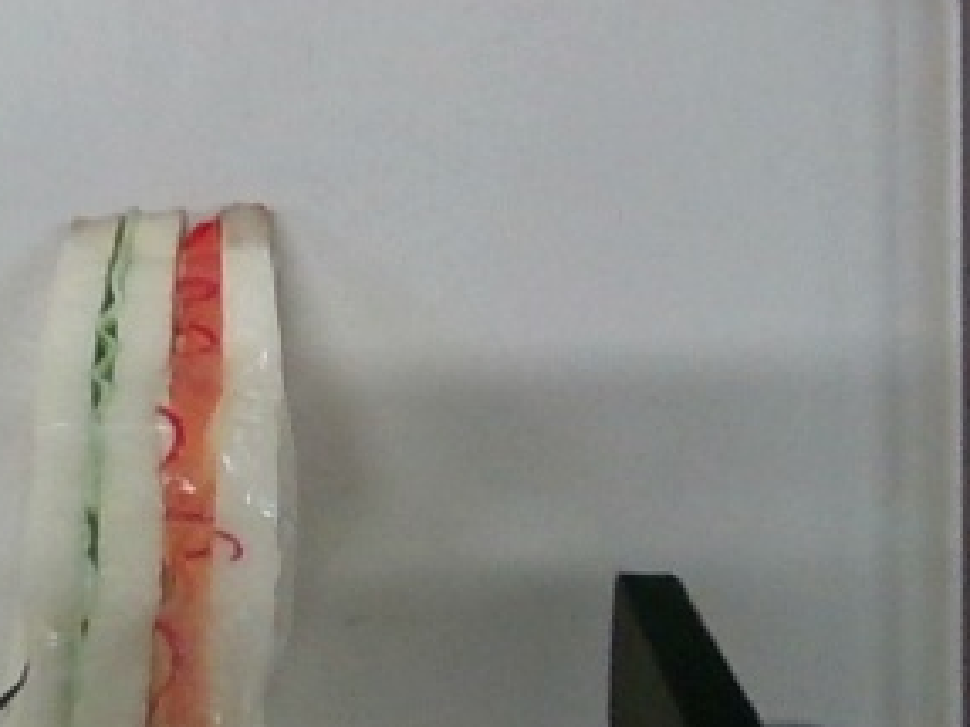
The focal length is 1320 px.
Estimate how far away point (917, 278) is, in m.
0.315
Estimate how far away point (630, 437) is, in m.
0.313
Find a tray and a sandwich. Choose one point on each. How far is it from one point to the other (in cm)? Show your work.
Tray: at (599, 191), depth ≈ 31.1 cm
Sandwich: at (160, 559), depth ≈ 24.6 cm
Difference across the image ≈ 11.7 cm
Depth difference = 31.1 - 24.6 = 6.5 cm
Total distance = √(difference across the image² + depth difference²) = √(11.7² + 6.5²) = 13.4 cm
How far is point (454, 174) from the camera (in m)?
0.310
